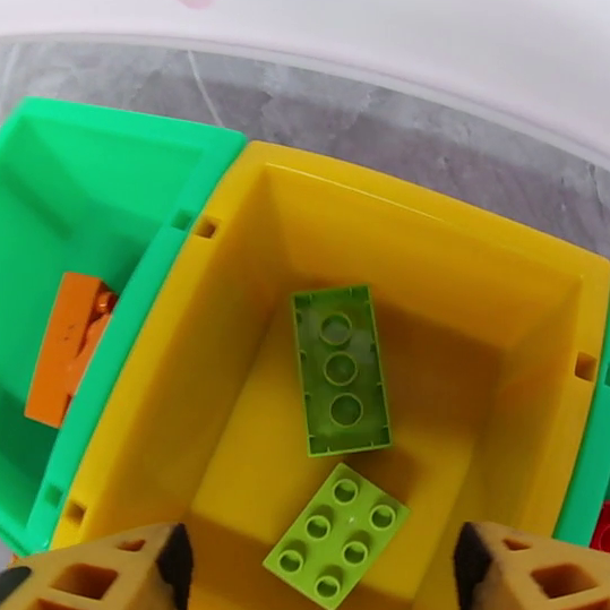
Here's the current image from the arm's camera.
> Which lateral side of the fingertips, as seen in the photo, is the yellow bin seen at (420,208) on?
right
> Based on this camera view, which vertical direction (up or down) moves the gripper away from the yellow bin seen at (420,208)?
down
